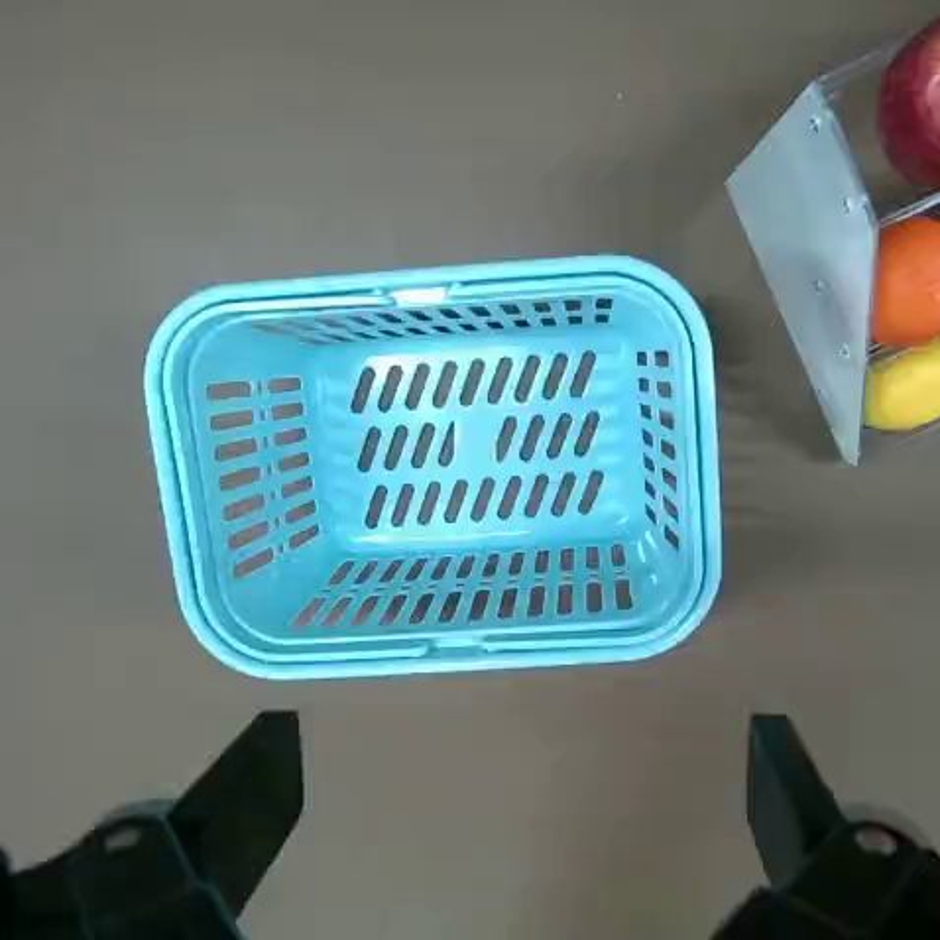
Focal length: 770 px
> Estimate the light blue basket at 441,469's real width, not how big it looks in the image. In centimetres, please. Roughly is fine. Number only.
32
